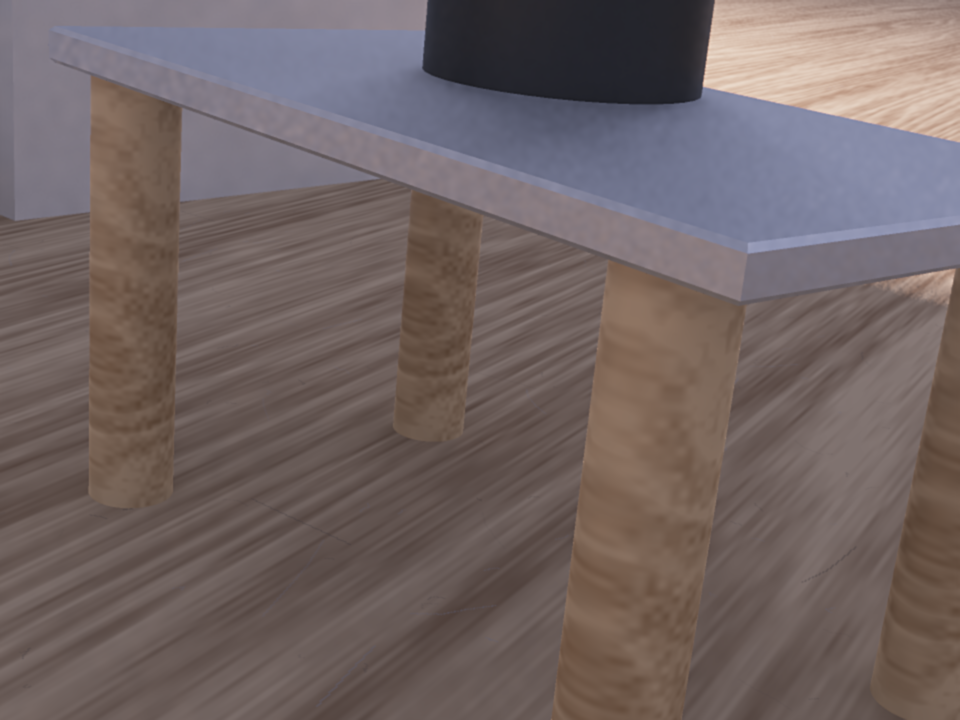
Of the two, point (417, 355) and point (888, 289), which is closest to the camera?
point (417, 355)
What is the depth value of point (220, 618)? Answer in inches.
about 11.3 inches
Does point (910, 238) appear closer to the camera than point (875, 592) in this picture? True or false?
true
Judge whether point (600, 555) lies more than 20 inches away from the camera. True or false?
false
